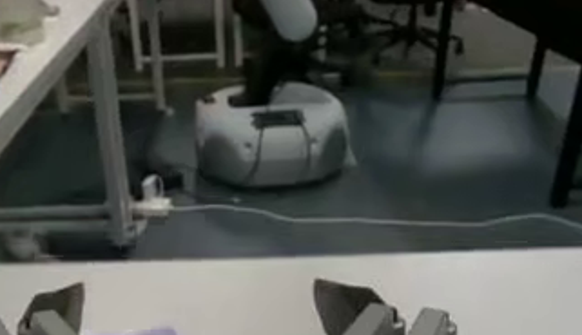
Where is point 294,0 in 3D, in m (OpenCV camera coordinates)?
(0.003, -0.553, 2.057)

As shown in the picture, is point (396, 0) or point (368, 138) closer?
point (368, 138)

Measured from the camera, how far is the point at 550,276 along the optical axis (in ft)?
1.510

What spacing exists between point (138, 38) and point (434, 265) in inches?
138.90

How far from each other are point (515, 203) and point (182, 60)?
2.225m

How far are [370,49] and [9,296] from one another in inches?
138.54

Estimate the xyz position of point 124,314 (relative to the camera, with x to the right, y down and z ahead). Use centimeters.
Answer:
(-11.8, 10.3, 40.7)

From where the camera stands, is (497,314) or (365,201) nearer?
(497,314)

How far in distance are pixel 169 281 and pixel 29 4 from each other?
0.866m

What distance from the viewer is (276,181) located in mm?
2154

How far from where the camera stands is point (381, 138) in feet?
8.734

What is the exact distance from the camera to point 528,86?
3144 mm

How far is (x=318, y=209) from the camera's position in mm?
2120

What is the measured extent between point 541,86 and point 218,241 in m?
2.085

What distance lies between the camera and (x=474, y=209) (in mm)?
2122

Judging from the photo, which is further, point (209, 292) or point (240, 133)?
point (240, 133)

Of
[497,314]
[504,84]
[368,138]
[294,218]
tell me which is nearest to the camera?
[497,314]

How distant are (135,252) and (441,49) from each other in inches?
73.04

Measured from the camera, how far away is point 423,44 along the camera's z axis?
3.727 m

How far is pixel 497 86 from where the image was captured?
10.657ft

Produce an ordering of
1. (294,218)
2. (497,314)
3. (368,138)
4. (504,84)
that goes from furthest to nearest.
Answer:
(504,84), (368,138), (294,218), (497,314)

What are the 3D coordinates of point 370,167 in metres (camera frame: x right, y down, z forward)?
(0.302, 0.003, 2.423)

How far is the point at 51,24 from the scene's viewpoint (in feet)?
4.112
